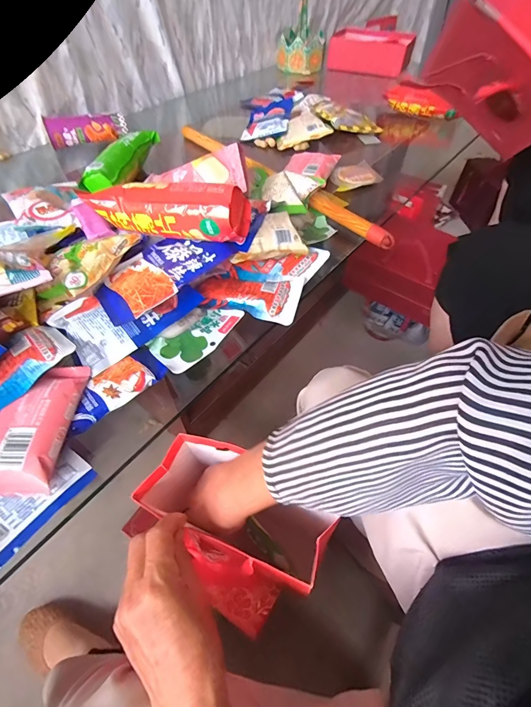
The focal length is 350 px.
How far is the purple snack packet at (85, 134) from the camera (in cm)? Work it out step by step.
Opposite edges: (46, 133), (127, 128)
Real span ≈ 18.5 cm
Span in pixels = √((127 - 46)² + (133 - 128)²) = 81 px
Depth = focal length · real span / span in pixels = 350 · 18.5 / 81 = 79.9 cm
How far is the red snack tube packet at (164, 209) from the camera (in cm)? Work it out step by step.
Opposite edges: (78, 196), (251, 207)
Real span ≈ 22.6 cm
Span in pixels = √((251 - 78)² + (207 - 196)²) = 173 px
Depth = focal length · real span / span in pixels = 350 · 22.6 / 173 = 45.7 cm
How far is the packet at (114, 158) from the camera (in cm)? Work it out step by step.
Opposite edges: (90, 192), (154, 130)
Real span ≈ 17.0 cm
Span in pixels = √((154 - 90)² + (192 - 130)²) = 89 px
Depth = focal length · real span / span in pixels = 350 · 17.0 / 89 = 66.9 cm
